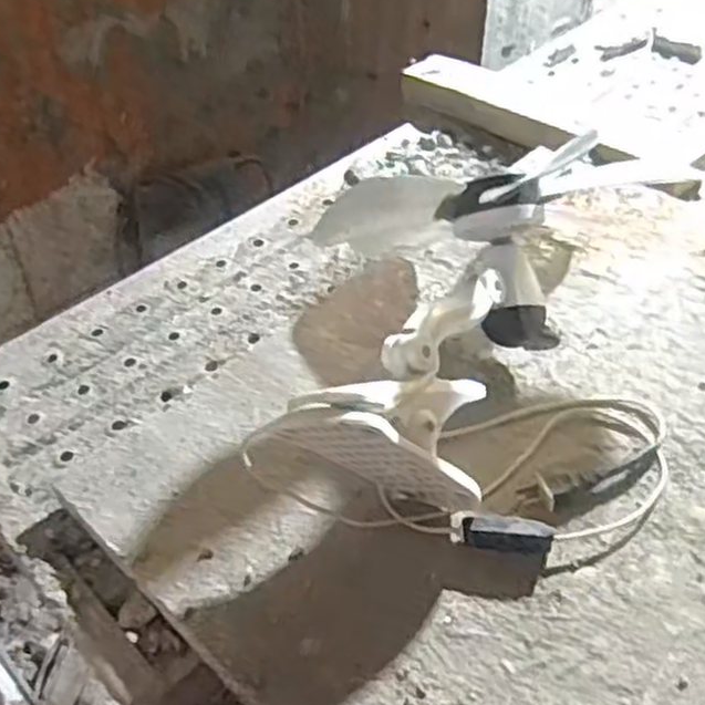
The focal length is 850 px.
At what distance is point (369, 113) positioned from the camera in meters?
1.719

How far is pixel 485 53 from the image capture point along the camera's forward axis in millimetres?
1421

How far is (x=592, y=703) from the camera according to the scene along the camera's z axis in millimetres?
502

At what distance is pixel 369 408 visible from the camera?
0.514 meters

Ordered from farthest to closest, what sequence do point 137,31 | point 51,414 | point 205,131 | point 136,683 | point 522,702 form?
point 205,131 > point 137,31 > point 51,414 > point 136,683 > point 522,702

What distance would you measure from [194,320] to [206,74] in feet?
2.467

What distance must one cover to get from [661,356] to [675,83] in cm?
53.9

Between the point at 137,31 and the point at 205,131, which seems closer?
the point at 137,31

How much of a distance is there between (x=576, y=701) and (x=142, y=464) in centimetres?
35.2

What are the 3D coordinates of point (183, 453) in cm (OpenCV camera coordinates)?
(-13.3, 7.9, 66.3)

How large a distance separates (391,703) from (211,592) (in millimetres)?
142

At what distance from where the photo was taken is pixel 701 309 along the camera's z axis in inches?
29.00

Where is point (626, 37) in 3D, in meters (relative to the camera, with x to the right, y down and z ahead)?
(0.382, -0.439, 1.197)

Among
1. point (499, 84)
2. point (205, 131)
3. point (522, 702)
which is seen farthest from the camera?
point (205, 131)

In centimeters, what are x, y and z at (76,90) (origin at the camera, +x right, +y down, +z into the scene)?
(-41.6, -39.6, 127.3)

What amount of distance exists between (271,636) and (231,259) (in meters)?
0.460

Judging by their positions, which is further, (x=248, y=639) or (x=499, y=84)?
(x=499, y=84)

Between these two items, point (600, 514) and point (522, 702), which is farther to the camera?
point (600, 514)

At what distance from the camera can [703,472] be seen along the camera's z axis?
618 millimetres

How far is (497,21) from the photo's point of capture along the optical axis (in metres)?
1.399

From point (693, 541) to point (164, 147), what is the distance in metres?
1.121

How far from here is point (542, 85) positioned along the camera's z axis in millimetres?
1088

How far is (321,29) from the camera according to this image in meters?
1.560
